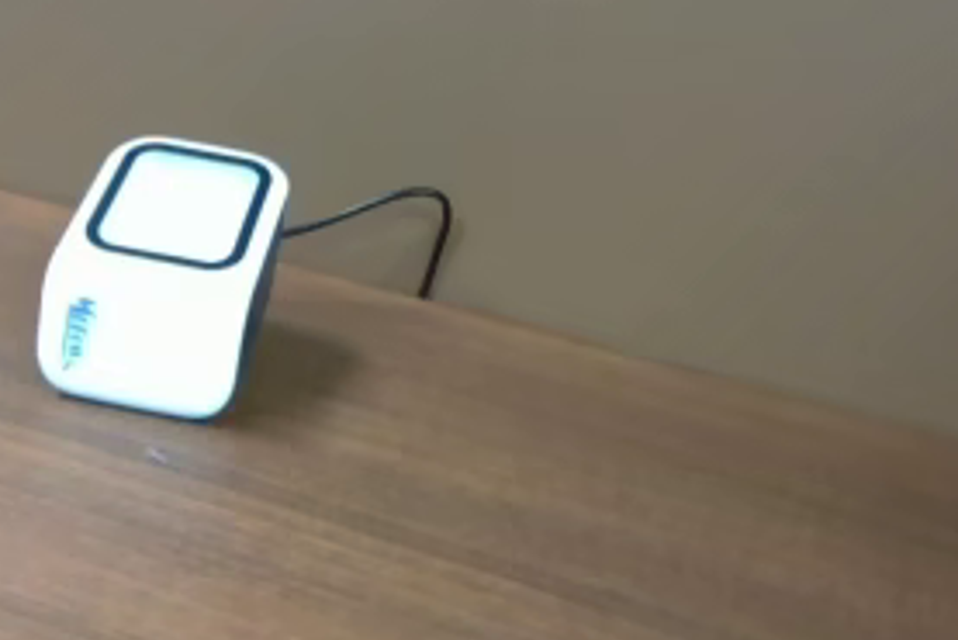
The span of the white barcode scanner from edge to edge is 9 centimeters.
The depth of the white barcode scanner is 50 centimeters.
